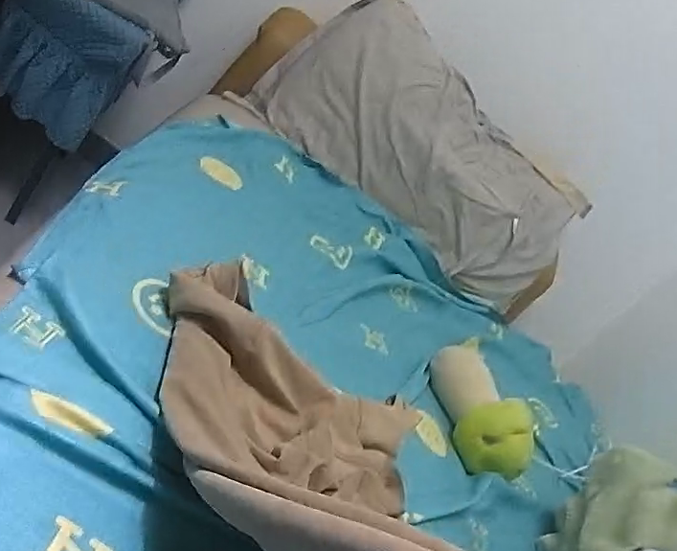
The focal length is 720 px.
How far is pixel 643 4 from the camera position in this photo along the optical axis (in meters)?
1.415

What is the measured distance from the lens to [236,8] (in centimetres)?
147.3

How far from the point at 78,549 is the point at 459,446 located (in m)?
0.591

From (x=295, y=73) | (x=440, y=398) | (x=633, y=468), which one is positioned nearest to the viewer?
(x=633, y=468)

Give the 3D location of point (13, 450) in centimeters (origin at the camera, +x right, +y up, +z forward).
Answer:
(-20.5, -9.8, 40.3)

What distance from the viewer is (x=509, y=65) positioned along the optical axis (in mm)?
1490

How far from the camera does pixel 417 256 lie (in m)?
1.310

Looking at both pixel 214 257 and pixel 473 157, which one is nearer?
pixel 214 257

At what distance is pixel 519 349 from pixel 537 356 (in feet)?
0.259

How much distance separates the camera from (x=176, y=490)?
46.5 cm

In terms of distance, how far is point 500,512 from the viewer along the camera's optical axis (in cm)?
83.5

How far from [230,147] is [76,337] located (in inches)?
23.01

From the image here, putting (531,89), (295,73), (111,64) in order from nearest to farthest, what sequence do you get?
(111,64), (295,73), (531,89)

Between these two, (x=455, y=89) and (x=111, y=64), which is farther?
(x=455, y=89)

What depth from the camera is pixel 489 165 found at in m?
1.429

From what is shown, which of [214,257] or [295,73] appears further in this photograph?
[295,73]

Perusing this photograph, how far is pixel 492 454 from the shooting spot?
86.2cm

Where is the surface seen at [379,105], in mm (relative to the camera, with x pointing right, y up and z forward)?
(70, 320, 1322)

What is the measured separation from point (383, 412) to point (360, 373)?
0.555ft

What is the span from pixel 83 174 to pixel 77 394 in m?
1.145

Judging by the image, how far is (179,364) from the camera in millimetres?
546

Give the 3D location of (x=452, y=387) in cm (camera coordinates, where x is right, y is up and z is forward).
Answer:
(15.0, -14.7, 92.8)

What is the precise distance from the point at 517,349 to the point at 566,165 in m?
0.461
